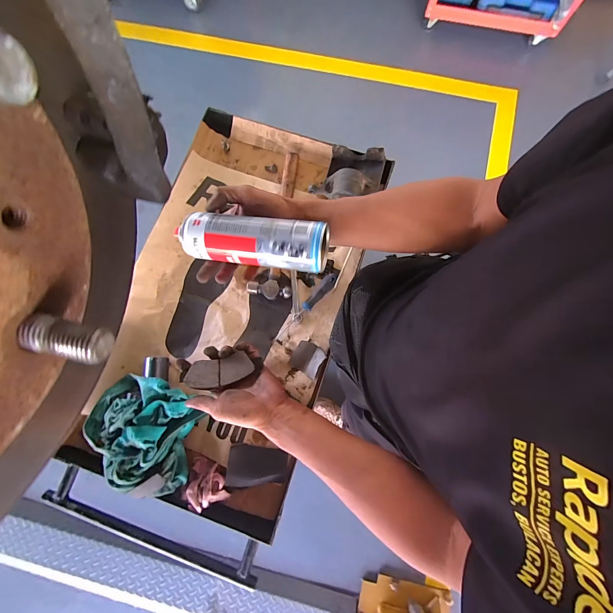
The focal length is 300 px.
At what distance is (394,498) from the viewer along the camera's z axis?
33.3cm

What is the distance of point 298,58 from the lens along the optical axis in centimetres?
167.0

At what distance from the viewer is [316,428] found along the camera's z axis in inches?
15.51

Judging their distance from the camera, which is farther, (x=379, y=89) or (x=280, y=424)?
(x=379, y=89)

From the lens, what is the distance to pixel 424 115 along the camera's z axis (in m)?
1.765

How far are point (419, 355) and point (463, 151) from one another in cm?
212.2

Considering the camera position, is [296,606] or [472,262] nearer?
[472,262]

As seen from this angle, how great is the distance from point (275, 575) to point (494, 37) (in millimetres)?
2943

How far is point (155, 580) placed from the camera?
1.228m

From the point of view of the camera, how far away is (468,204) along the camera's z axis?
36.7cm

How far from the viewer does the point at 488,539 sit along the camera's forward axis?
21.8 centimetres

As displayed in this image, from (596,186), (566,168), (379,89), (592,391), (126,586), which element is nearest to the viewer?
(592,391)

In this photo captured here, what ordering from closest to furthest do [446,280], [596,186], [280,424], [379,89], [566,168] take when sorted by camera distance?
[596,186]
[566,168]
[446,280]
[280,424]
[379,89]

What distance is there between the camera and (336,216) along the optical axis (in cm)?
42.3

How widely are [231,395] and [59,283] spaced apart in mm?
351

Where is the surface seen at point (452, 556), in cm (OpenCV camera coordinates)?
(14.6, 24.9, 29.8)

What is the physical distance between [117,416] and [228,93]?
1.975 metres

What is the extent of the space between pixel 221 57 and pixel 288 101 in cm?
42.7

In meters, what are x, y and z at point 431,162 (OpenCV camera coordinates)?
(0.849, -0.983, 2.032)

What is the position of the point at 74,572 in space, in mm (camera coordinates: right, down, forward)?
(-936, 1073, 1205)

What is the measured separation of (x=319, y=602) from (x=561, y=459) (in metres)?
1.523

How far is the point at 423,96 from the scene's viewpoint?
167.2 centimetres

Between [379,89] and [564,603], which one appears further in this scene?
[379,89]
